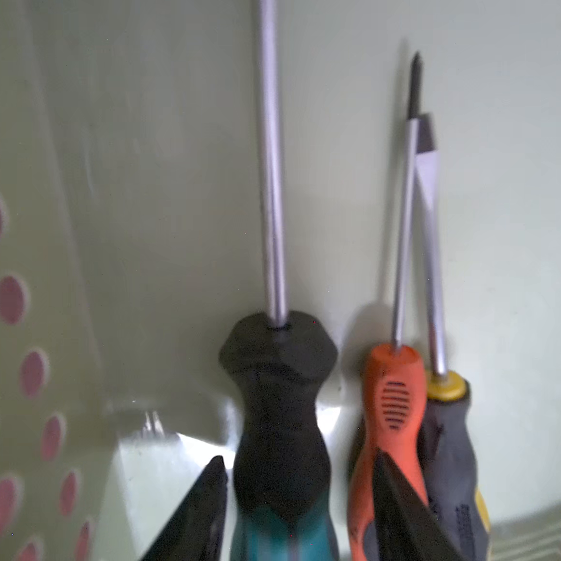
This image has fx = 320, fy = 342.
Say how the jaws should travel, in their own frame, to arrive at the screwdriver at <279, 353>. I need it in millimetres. That's 6 mm left, 36 mm up and 1 mm forward.
